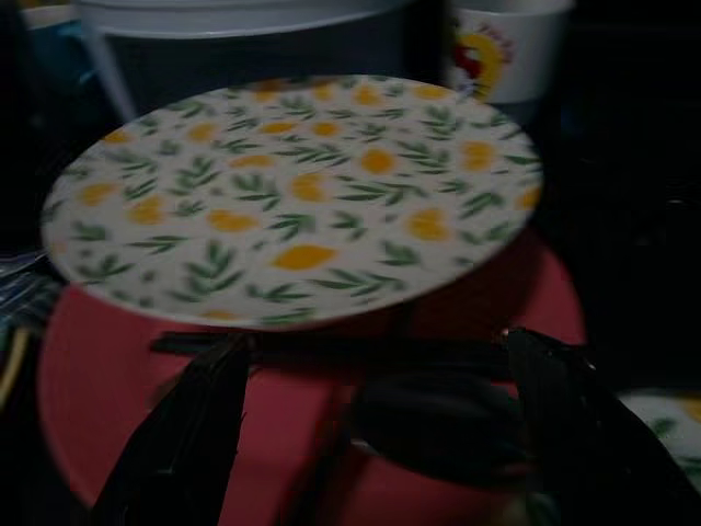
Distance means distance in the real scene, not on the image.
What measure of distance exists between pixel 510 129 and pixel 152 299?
165 millimetres

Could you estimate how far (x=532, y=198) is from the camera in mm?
161

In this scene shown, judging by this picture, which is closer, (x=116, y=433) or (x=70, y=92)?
(x=116, y=433)

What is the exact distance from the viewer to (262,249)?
16.4 cm

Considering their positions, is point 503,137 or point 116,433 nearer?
point 116,433

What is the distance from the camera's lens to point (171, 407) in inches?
3.03

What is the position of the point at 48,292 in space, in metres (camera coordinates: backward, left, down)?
(-0.206, 0.144, 0.013)

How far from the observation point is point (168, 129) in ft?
0.76

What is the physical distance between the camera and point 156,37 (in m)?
0.25

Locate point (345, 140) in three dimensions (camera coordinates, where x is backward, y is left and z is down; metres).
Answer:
(-0.227, 0.005, -0.063)

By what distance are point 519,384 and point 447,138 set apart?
14.7 cm

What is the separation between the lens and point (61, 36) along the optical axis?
316 mm

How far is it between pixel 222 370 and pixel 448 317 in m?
0.13

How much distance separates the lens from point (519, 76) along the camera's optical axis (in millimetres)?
323

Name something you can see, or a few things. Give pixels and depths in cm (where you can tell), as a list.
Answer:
- dark spoon-like utensil [438,422]
- red plate [99,372]: 16.7 cm

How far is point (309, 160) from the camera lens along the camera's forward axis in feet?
0.70

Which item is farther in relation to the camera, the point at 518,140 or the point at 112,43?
the point at 112,43
